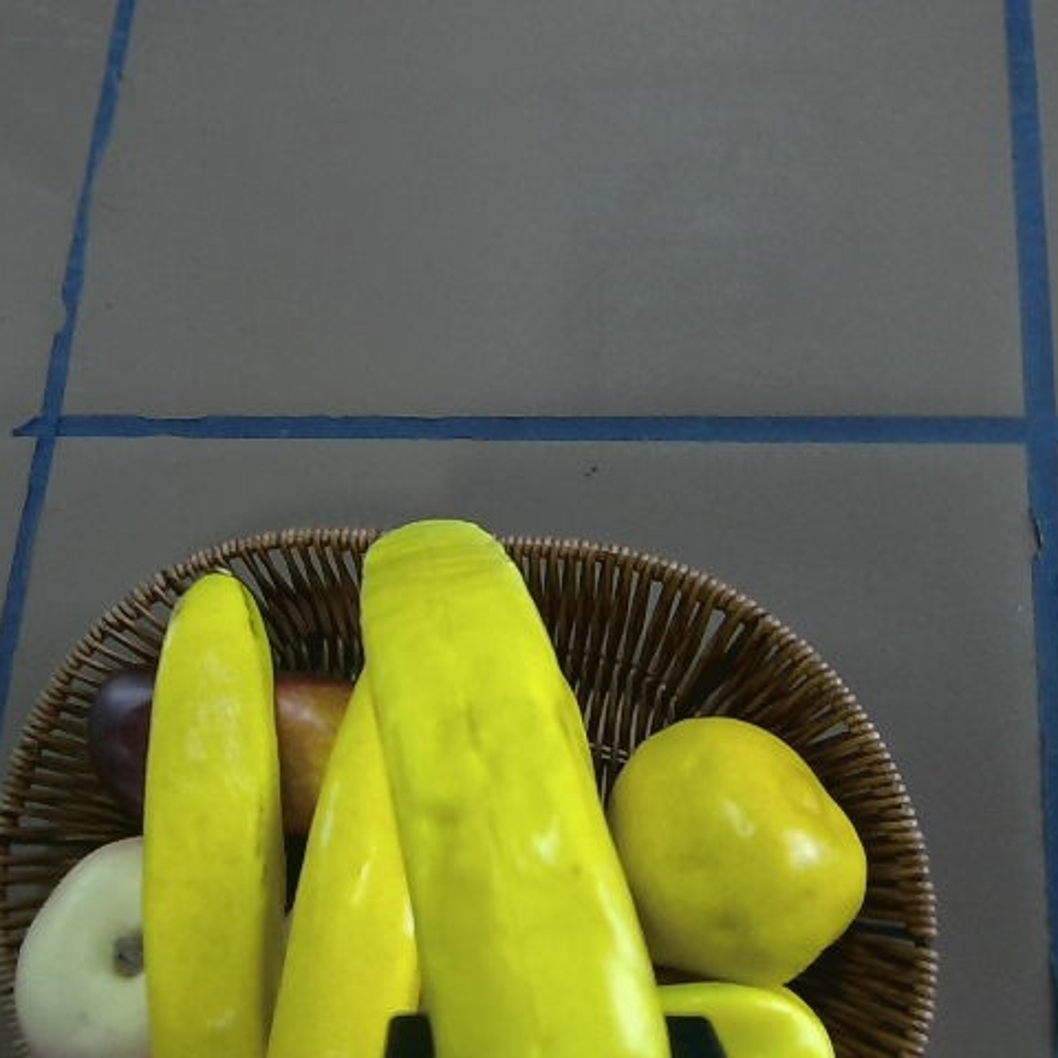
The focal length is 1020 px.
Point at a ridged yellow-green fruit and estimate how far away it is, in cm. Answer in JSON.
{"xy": [534, 964], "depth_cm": 10.8}
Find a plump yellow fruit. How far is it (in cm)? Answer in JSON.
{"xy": [741, 854], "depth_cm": 27.8}
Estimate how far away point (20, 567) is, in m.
0.44
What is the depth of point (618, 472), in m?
0.39
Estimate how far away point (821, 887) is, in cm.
27.8
